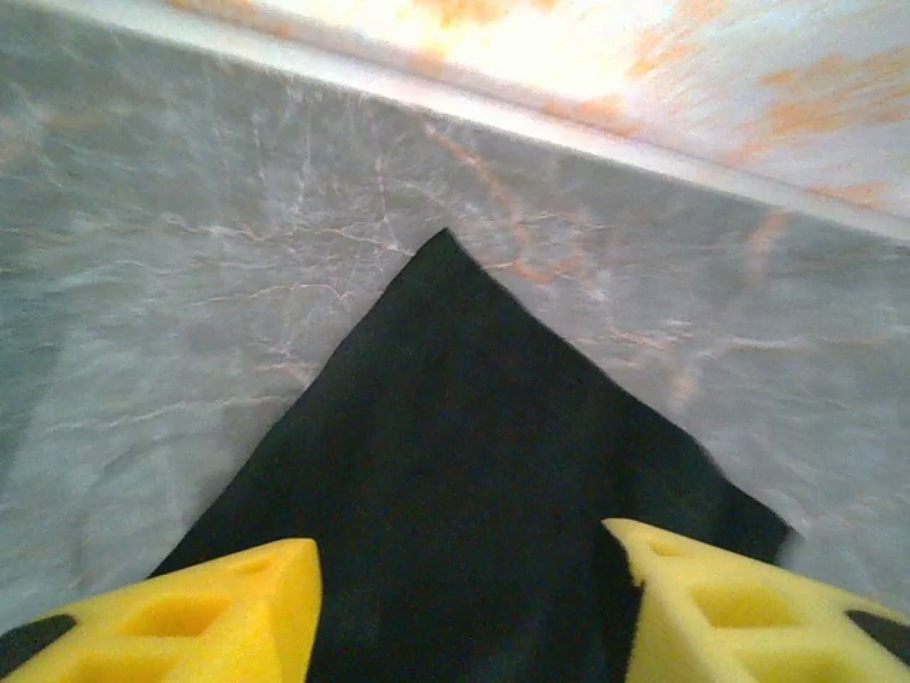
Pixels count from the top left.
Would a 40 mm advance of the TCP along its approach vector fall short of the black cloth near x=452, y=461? yes
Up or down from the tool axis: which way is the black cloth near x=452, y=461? down
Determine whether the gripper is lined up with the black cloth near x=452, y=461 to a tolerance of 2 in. yes
